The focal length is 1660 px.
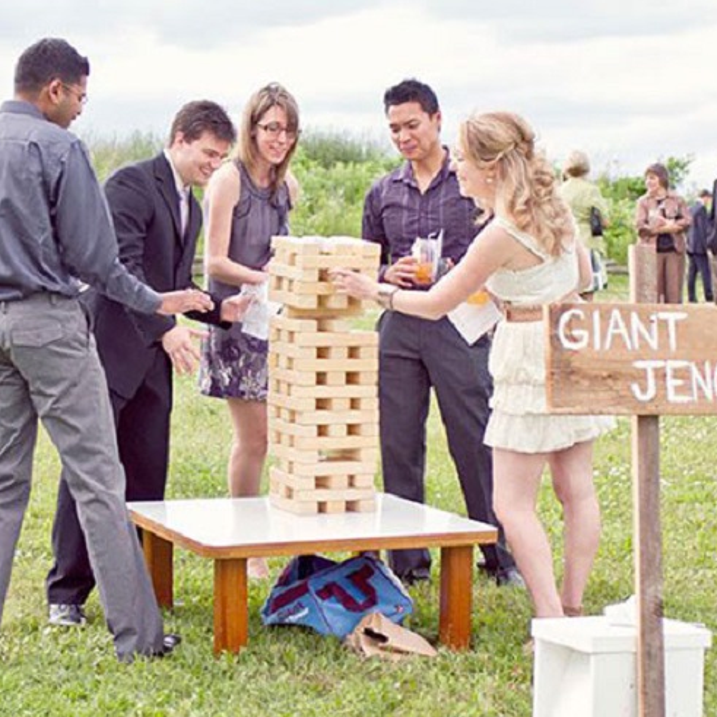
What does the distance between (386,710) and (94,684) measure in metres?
0.95

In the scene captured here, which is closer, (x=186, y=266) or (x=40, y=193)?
(x=40, y=193)

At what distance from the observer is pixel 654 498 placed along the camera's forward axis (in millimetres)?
4418

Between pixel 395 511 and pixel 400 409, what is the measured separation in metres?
0.81

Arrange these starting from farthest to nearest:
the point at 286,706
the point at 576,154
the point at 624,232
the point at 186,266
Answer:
the point at 624,232
the point at 576,154
the point at 186,266
the point at 286,706

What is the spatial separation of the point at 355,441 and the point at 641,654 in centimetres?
204

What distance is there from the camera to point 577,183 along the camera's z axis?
15763mm

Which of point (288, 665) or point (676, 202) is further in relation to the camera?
point (676, 202)

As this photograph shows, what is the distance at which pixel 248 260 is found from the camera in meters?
6.69

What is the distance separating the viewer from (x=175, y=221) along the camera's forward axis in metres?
6.33

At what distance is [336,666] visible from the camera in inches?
221

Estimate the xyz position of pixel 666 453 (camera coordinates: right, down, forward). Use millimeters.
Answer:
(1938, 597, 10492)

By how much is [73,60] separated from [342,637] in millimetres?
2197

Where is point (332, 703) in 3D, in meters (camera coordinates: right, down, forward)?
(-0.08, 1.07, 5.14)

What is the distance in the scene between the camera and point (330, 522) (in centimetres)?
603

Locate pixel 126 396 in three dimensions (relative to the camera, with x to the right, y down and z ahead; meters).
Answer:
(-0.87, 0.14, 6.22)

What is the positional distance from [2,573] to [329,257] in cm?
162

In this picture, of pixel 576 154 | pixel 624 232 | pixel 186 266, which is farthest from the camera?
pixel 624 232

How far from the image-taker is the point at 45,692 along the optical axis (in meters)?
5.20

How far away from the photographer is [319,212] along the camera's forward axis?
1175 inches

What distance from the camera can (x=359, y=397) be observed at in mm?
6203

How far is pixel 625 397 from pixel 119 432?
268cm

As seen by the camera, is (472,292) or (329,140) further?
(329,140)
